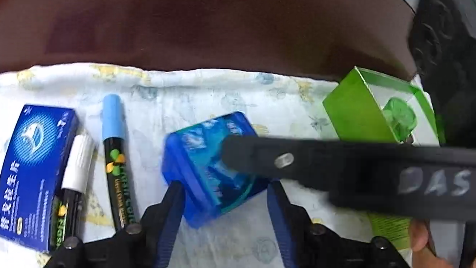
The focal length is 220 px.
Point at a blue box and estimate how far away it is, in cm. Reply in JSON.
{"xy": [42, 140], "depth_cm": 11.7}
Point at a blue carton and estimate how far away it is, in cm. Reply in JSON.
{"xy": [214, 188], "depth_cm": 10.9}
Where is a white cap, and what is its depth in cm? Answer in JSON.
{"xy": [76, 175], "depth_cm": 11.9}
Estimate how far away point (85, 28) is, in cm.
12.2
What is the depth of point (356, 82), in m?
0.212
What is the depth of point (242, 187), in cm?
11.4
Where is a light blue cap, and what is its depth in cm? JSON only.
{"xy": [114, 127], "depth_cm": 14.7}
